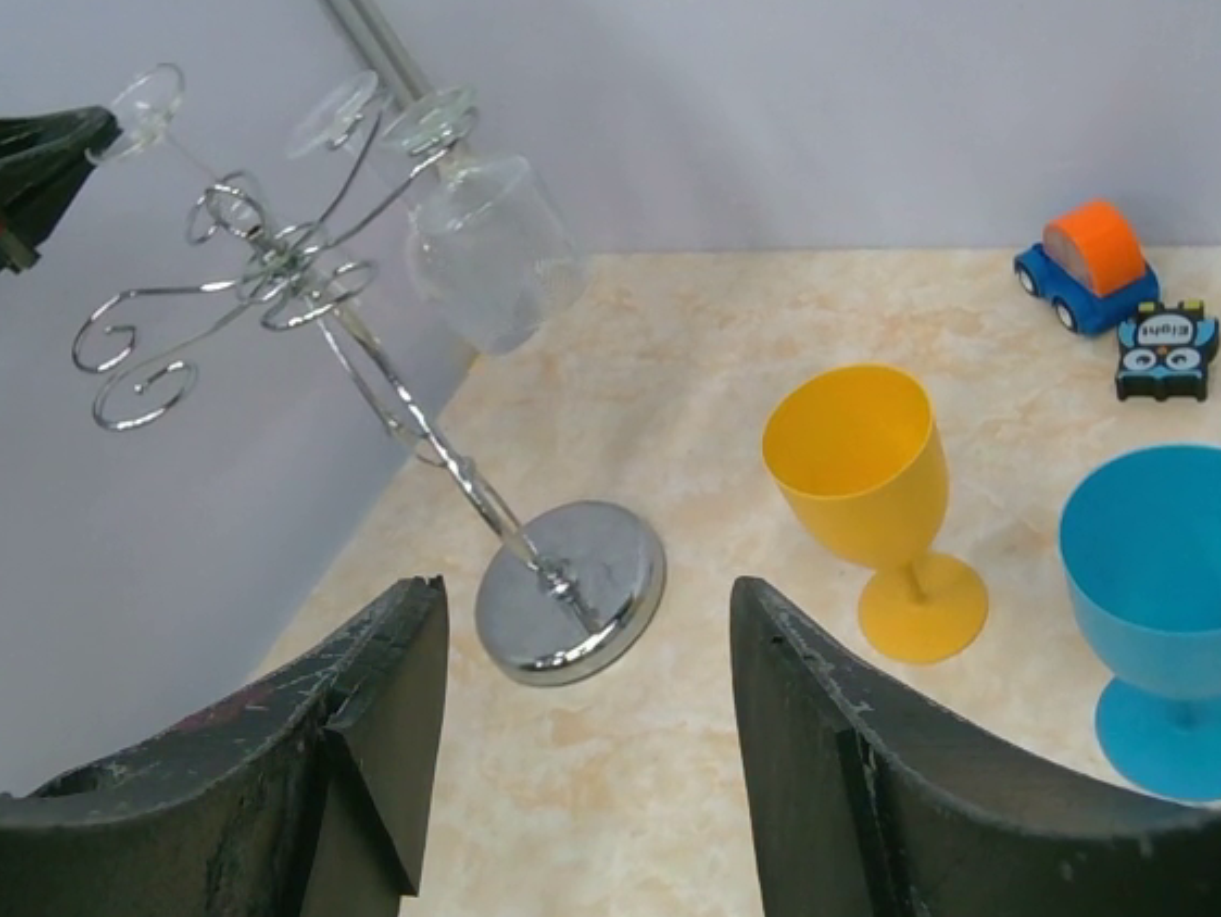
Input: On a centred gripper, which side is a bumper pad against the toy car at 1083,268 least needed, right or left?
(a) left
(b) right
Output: (a) left
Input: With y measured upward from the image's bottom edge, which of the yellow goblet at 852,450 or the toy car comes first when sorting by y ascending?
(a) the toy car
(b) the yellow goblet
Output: (b) the yellow goblet
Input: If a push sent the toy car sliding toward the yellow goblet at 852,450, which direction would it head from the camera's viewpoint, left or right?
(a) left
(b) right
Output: (a) left
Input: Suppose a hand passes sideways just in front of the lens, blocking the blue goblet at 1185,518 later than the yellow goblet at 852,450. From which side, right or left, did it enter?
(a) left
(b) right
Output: (a) left
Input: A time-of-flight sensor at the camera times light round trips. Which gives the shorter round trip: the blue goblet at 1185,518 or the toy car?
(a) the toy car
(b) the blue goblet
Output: (b) the blue goblet
